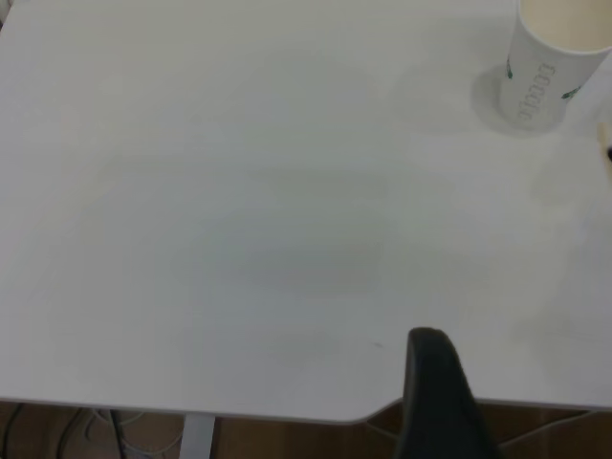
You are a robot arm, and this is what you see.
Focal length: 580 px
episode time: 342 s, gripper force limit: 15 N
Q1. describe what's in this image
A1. A mostly bare white tabletop seen from above, with a white paper cup at the upper right, a dark gripper finger at the bottom edge, and cables on a brown floor below.

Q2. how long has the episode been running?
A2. The episode time is 342 s.

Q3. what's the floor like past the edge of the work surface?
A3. It's a brown floor with some cables lying on it.

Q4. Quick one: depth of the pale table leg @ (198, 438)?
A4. 119.8 centimetres

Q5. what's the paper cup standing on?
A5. The paper cup is standing on the white tabletop.

